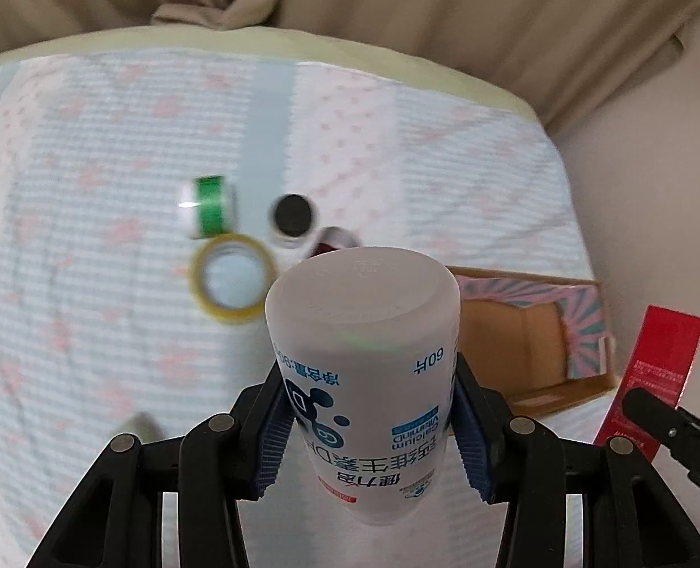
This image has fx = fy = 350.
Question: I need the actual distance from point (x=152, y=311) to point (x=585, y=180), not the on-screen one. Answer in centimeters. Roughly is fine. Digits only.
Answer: 96

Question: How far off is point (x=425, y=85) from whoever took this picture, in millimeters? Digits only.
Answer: 596

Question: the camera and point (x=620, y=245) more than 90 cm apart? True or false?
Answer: False

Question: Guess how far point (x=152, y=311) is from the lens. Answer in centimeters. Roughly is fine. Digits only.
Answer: 34

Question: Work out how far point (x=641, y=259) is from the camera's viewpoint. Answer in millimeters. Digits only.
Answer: 574

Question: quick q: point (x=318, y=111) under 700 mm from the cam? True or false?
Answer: True

